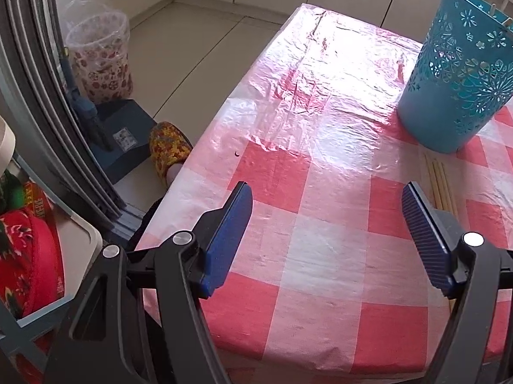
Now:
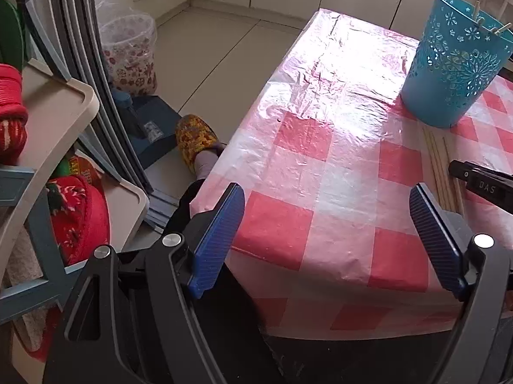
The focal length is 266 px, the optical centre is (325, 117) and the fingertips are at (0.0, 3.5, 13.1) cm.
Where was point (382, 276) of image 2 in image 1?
[368, 363]
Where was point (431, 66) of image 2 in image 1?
[439, 78]
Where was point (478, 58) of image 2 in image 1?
[501, 71]
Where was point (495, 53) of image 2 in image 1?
out of view
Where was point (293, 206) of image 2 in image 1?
[250, 280]
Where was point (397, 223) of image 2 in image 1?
[388, 293]
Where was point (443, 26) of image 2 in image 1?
[458, 27]
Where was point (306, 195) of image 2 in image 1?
[268, 263]
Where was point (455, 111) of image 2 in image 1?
[465, 134]
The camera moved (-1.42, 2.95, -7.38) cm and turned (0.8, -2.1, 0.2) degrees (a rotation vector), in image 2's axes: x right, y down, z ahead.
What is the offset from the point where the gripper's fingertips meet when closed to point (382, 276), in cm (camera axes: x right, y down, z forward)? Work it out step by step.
Match in image 1: (368, 363)
Lens distortion: too large to triangulate
Depth ≈ 18.1 cm
Right of the camera ≈ 4.5 cm
Down from the camera ≈ 12.8 cm
Offset = (right, down, depth) - fingertips = (4.5, 12.8, 18.1) - (0.0, 3.5, 13.1) = (4.5, 9.3, 5.0) cm
Between the fingers? no
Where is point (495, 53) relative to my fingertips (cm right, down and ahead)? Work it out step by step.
Match in image 1: out of view, so can't triangulate
Depth ≈ 25.1 cm
Right of the camera ≈ 19.4 cm
Down from the camera ≈ -7.3 cm
Offset = (right, down, depth) - fingertips = (19.4, -7.3, 25.1) - (0.0, 3.5, 13.1) = (19.4, -10.8, 12.0) cm
Between the fingers? no
